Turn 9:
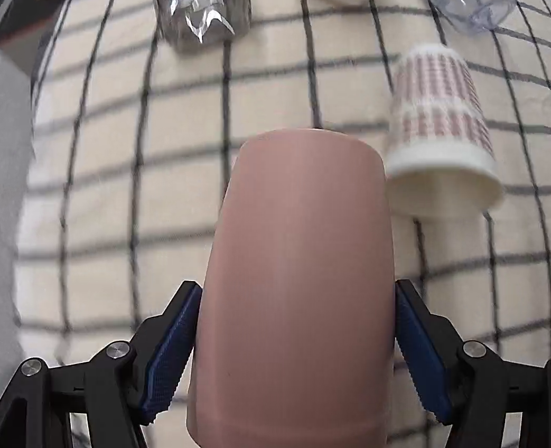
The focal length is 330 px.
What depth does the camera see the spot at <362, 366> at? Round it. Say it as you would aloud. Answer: nine centimetres
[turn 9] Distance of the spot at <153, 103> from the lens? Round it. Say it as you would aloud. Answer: twenty-one centimetres
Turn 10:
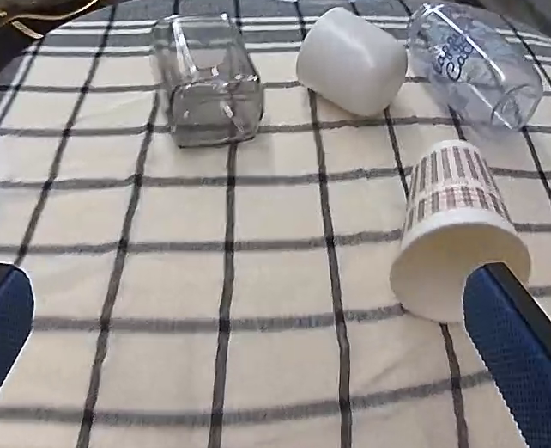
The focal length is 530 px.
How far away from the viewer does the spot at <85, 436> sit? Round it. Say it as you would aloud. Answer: twenty-two centimetres
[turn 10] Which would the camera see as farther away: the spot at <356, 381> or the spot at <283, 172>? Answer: the spot at <283, 172>
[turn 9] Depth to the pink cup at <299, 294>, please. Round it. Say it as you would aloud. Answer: nine centimetres
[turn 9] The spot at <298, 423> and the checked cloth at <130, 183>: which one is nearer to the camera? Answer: the spot at <298, 423>
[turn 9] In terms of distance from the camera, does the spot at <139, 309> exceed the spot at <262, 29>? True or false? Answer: false
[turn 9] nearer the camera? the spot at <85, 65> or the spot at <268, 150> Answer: the spot at <268, 150>
